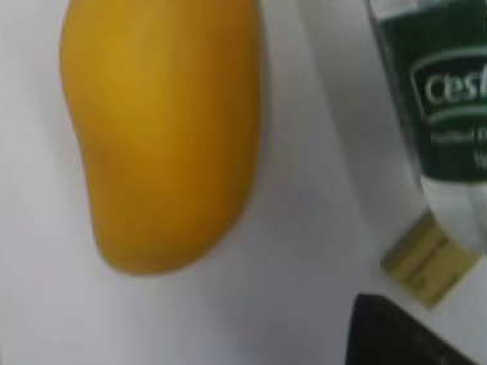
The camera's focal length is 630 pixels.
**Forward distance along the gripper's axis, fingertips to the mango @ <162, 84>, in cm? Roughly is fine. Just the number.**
7

